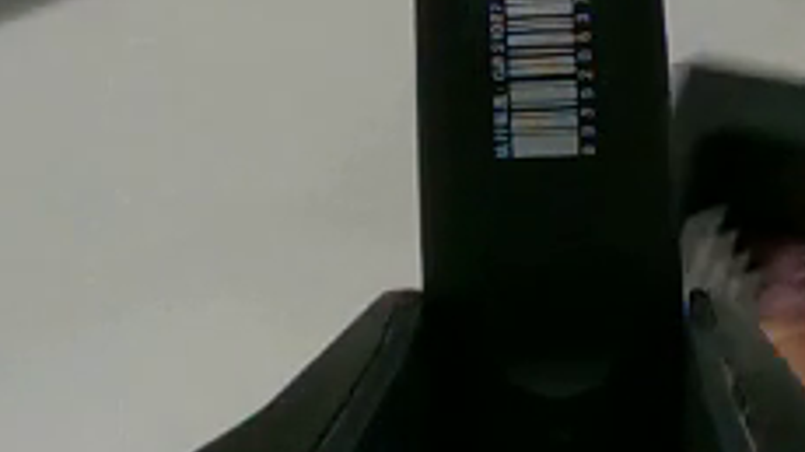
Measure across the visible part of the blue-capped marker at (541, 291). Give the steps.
Real span: about 2.5 cm
Endpoints: (430, 295), (678, 287)
Apparent span = sqrt((678 - 430)^2 + (295 - 287)^2) = 248 px
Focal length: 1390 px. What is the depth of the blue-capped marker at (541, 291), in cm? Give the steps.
Depth = focal length * real span / apparent span = 1390 * 2.5 / 248 = 14.0 cm
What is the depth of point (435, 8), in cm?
13.9
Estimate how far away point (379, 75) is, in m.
0.490
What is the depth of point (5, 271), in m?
0.502
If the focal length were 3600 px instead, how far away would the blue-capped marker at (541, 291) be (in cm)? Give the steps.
Depth = focal length * real span / apparent span = 3600 * 2.5 / 248 = 36.3 cm
